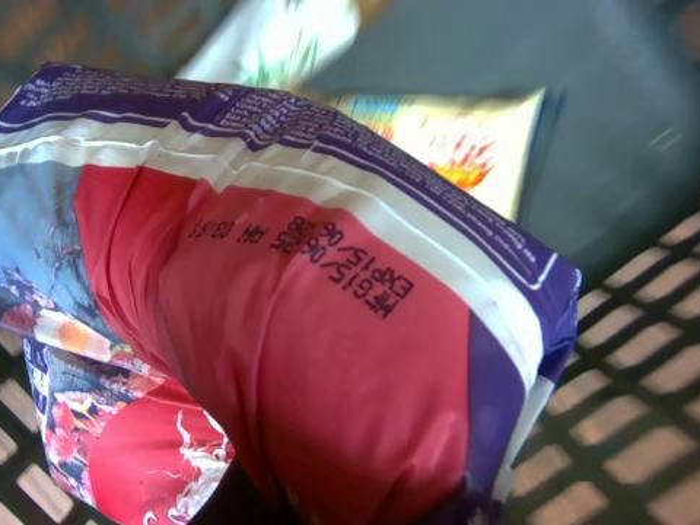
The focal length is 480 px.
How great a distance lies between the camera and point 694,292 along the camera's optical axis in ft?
0.74

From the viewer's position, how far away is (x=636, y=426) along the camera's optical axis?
191 millimetres

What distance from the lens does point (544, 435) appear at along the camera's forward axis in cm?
9.0

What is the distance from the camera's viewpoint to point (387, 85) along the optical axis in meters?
0.26

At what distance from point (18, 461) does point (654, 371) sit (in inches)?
10.60

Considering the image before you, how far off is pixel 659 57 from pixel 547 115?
64 millimetres

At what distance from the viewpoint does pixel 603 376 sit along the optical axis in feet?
0.72

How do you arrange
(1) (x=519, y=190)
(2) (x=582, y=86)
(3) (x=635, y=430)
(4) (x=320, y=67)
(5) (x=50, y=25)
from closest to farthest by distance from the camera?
(5) (x=50, y=25) < (3) (x=635, y=430) < (4) (x=320, y=67) < (1) (x=519, y=190) < (2) (x=582, y=86)

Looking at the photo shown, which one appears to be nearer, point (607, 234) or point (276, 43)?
point (276, 43)

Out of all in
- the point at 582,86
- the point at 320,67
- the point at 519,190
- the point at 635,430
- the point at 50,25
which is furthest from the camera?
the point at 582,86

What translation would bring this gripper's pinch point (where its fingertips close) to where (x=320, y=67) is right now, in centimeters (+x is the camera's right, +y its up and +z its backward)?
(-0.6, 12.3, -12.0)

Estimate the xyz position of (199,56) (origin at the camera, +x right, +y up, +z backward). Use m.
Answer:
(-0.072, 0.098, -0.219)

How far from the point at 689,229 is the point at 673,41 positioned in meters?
0.10

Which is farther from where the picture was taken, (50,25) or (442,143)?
(442,143)

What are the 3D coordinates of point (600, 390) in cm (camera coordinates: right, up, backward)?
(10.9, -5.6, -21.5)

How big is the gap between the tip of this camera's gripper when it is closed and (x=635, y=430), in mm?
155

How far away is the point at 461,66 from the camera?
261 millimetres

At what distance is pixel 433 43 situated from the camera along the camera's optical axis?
25.8cm

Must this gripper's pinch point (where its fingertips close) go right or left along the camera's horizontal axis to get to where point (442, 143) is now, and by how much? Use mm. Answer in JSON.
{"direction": "right", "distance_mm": 51}

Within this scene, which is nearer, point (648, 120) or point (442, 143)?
point (442, 143)

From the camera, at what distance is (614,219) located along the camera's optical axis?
279 mm

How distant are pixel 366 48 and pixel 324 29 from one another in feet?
0.19

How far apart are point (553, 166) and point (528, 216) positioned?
0.03 m

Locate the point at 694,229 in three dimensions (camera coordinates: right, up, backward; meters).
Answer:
(0.176, 0.017, -0.255)

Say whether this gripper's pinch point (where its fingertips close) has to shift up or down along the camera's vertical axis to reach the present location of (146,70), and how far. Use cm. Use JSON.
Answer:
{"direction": "up", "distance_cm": 12.2}

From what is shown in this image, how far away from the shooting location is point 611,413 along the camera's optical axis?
202 mm

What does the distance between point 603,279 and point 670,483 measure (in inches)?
4.96
